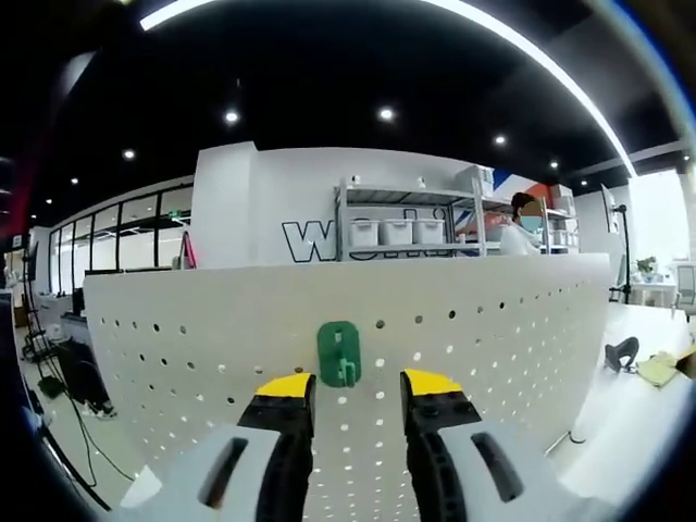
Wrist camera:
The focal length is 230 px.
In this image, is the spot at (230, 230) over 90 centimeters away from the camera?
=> yes
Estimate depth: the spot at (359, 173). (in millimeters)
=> 2624 millimeters
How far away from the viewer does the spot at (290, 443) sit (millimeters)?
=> 57 millimeters
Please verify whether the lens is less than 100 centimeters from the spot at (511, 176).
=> no
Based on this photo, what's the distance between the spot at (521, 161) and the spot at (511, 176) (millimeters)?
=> 357 millimeters
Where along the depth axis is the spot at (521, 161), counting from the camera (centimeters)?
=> 279.0 centimeters
